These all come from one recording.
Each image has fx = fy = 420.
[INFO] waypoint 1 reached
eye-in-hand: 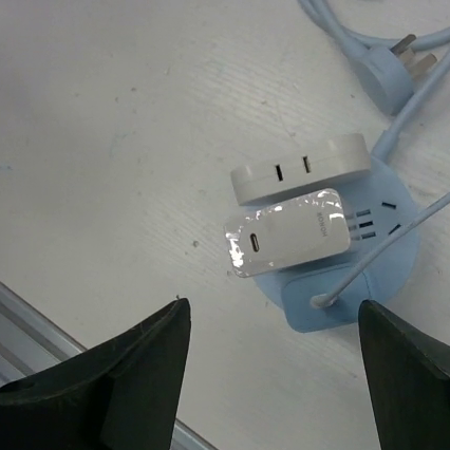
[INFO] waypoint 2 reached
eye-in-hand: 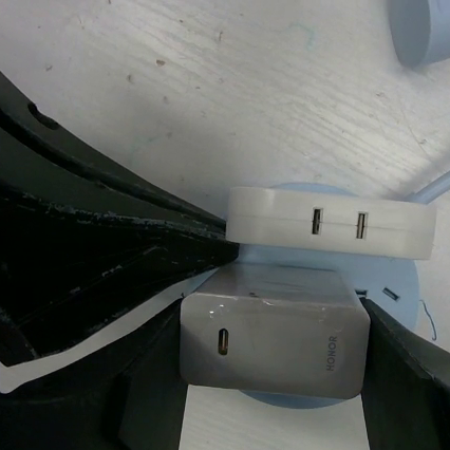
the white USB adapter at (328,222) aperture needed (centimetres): 1.5
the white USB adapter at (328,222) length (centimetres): 6.1
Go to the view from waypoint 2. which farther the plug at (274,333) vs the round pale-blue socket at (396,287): round pale-blue socket
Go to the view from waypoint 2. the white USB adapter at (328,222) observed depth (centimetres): 11.6
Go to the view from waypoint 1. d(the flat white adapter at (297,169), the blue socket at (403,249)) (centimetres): 8.4
